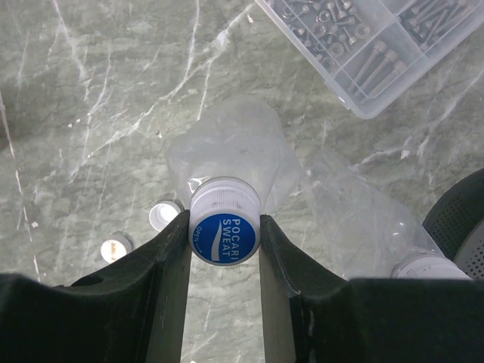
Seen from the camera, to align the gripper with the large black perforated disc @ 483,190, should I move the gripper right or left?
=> Right.
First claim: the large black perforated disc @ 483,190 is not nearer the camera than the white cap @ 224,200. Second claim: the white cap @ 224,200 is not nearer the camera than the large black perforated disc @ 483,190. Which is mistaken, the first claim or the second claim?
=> The second claim.
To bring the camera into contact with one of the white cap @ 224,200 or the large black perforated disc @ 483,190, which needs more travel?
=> The large black perforated disc.
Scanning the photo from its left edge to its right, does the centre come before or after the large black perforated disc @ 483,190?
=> Before.
